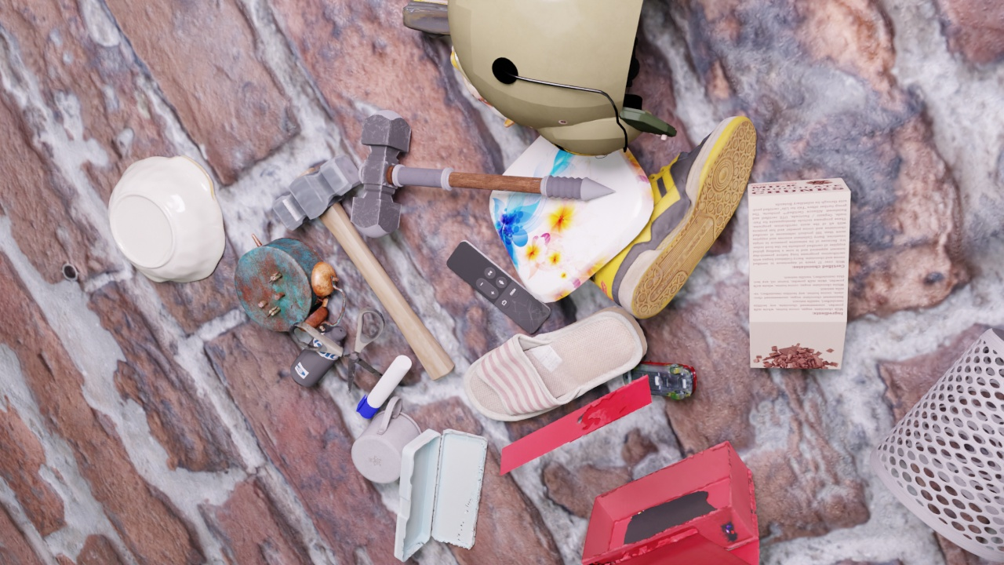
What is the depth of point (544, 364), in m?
0.881
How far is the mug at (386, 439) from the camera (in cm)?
101.9
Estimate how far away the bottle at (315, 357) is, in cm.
102.2
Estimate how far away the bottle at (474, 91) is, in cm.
81.0
